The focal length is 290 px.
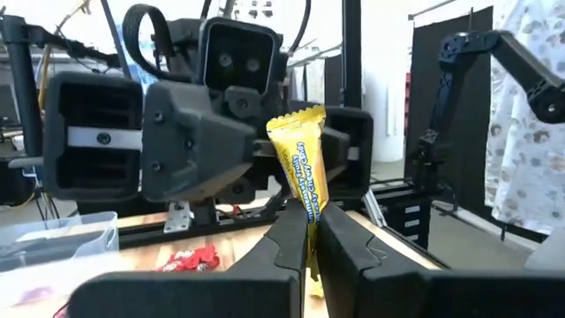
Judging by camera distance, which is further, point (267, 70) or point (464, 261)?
point (464, 261)

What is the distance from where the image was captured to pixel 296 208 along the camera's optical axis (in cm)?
9.7

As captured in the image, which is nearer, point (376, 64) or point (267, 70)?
point (267, 70)

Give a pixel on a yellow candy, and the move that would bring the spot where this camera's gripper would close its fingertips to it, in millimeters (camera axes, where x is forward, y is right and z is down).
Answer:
[301,172], offset (-8, -4, -15)

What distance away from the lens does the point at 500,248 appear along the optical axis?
1.952 metres

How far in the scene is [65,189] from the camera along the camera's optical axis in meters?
0.137

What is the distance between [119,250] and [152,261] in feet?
0.313

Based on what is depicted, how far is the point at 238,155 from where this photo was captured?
0.099 meters

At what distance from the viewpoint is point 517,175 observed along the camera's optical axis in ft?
6.192

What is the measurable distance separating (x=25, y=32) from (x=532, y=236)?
2.771 meters

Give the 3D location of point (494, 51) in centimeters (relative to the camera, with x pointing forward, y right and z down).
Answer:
(60.1, 44.6, -23.4)

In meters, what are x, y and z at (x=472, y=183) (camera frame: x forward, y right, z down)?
(2.333, 1.544, 0.177)

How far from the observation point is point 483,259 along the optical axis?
1.832 meters

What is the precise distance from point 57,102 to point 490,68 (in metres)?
2.539

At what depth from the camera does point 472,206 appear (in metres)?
2.365

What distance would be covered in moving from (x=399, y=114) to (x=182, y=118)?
3997 millimetres

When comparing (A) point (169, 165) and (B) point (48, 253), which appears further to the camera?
(B) point (48, 253)

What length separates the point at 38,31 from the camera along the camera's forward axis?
813 millimetres
